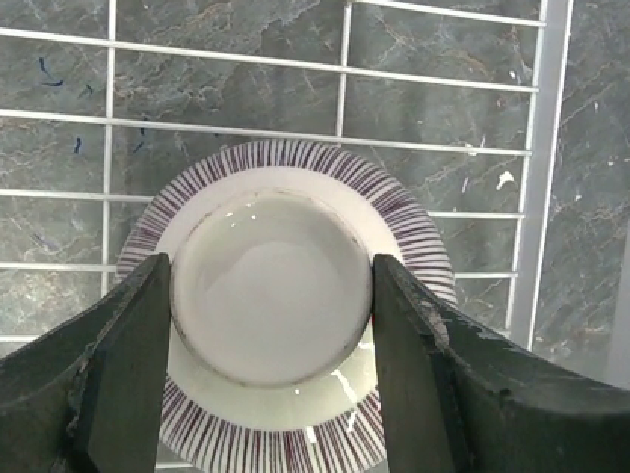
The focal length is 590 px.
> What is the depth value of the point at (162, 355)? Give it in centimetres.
Depth: 12.7 centimetres.
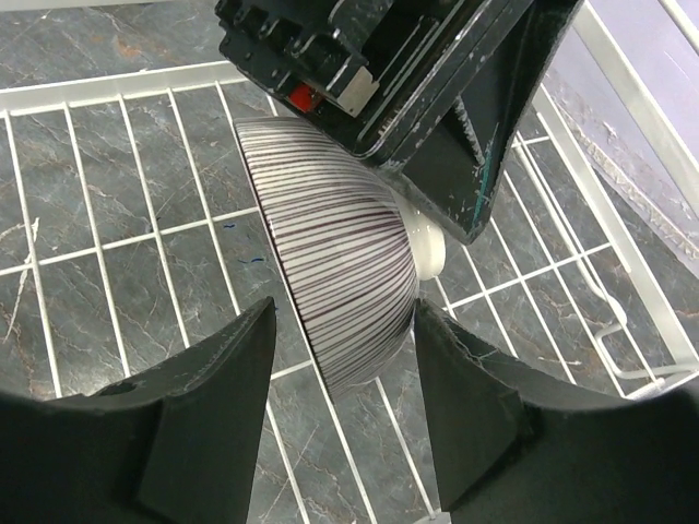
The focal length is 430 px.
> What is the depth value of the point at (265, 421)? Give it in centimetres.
Depth: 22.8 centimetres.
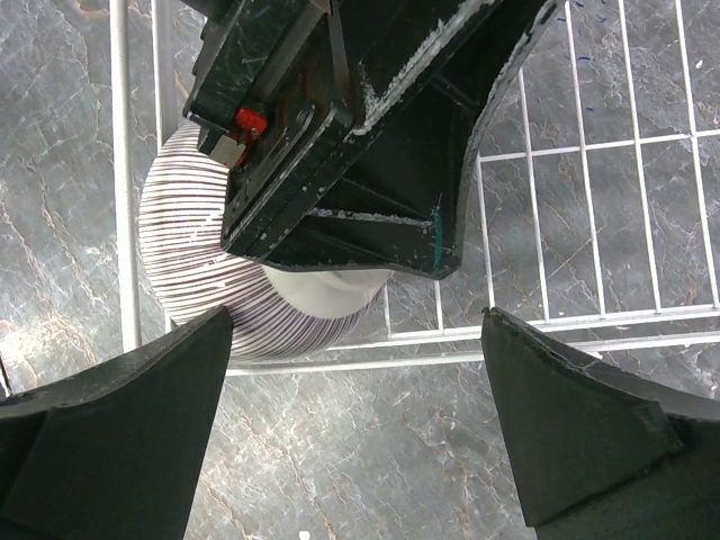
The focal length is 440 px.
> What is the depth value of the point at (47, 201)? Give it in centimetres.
Depth: 29.0 centimetres.
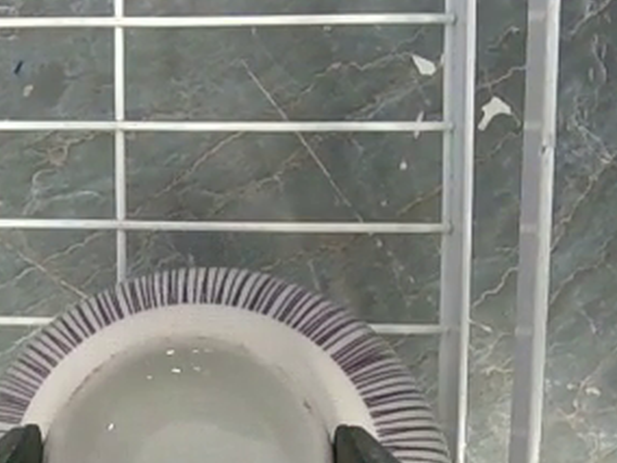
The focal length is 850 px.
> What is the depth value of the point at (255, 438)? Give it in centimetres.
Depth: 14.0 centimetres.
